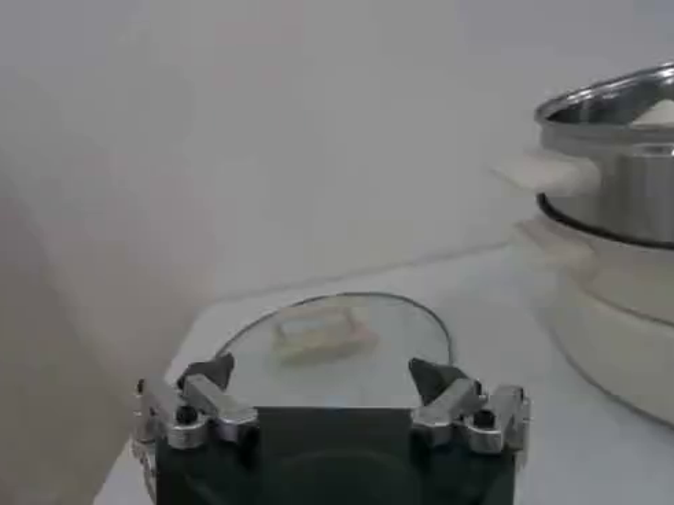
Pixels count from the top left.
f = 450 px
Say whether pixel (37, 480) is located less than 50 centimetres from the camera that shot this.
no
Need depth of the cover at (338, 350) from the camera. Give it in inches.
approx. 20.0 inches
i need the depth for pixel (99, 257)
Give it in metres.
approx. 0.694 metres
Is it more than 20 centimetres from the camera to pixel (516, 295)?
yes
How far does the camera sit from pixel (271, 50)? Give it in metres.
approx. 0.574 metres
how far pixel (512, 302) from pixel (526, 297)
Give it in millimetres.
approx. 17 millimetres
